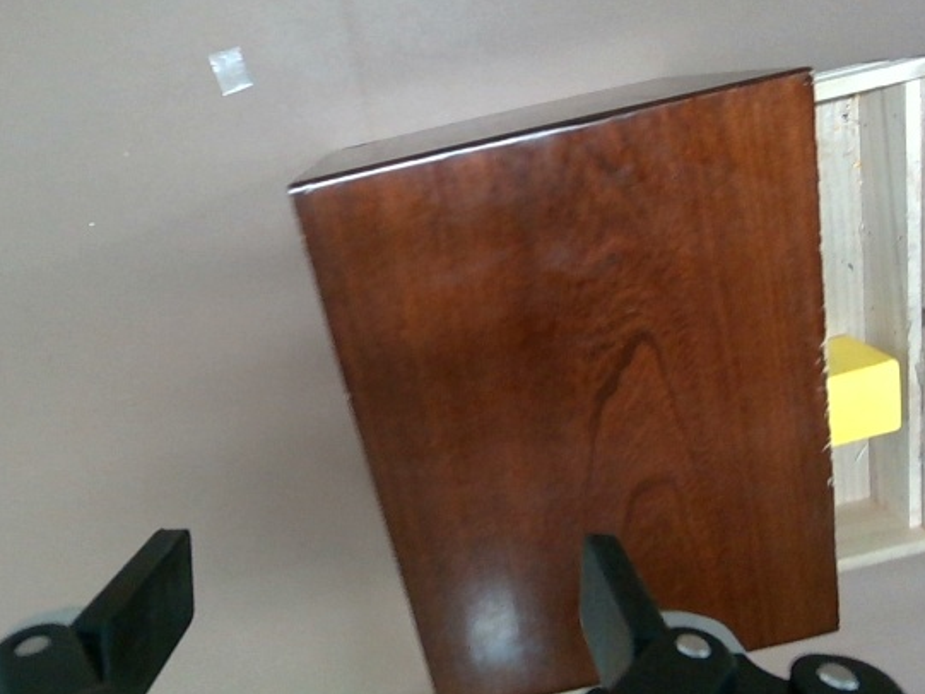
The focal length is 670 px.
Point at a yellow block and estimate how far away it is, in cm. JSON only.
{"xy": [862, 375], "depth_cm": 40.5}
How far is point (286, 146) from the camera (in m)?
0.510
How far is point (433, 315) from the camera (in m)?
0.336
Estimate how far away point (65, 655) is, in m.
0.105
